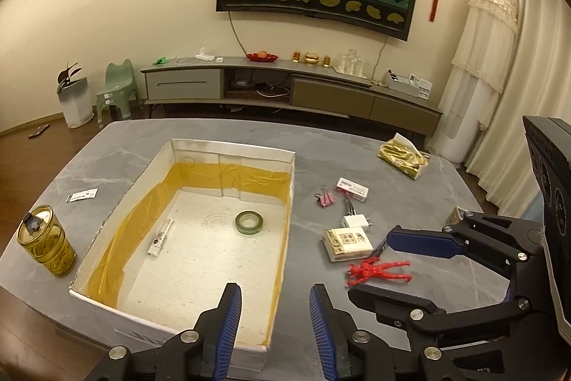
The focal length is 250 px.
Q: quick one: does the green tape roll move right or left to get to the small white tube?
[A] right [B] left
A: [B]
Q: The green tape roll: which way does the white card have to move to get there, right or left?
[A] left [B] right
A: [B]
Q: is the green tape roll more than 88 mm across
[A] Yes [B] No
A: [B]
